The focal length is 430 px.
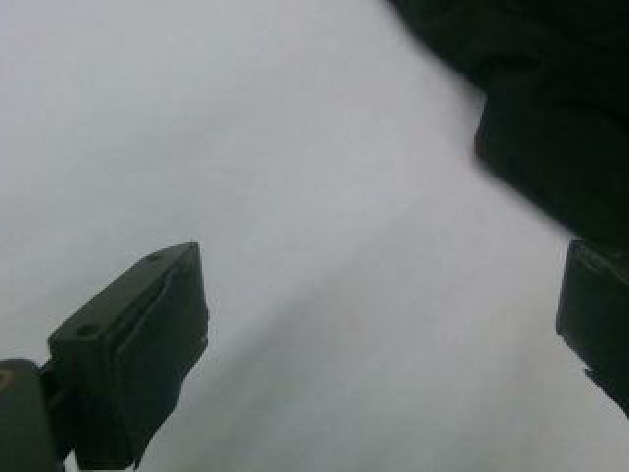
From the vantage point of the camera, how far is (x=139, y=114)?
175 mm

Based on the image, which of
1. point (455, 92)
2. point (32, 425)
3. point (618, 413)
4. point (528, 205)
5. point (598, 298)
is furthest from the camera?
point (455, 92)

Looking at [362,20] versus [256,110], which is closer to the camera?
[256,110]

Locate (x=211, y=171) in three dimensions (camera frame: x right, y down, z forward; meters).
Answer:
(-0.039, -0.025, 0.167)

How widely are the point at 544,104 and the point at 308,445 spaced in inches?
7.30

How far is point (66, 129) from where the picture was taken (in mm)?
167

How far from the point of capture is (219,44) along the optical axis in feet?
0.66

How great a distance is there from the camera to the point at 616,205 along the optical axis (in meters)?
0.18

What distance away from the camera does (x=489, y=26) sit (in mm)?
216

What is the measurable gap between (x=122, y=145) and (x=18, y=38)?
0.07m

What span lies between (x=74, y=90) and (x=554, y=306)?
206mm

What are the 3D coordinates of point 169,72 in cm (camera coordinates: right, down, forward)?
(-6.2, -7.0, 18.8)

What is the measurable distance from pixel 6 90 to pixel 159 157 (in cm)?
6.6

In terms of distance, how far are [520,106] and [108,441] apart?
208 millimetres

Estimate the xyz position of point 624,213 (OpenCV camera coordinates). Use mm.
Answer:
(136, -10, 180)

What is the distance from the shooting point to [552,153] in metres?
0.19

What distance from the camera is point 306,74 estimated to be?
19.8 cm

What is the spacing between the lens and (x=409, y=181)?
17.7 cm

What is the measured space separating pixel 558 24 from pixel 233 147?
187mm

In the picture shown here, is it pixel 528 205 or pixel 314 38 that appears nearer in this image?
pixel 528 205

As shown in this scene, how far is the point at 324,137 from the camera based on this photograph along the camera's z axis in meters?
0.18

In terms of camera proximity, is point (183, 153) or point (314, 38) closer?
point (183, 153)

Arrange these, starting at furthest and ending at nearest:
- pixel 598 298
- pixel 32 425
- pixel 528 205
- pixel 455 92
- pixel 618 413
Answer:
pixel 455 92, pixel 528 205, pixel 618 413, pixel 598 298, pixel 32 425
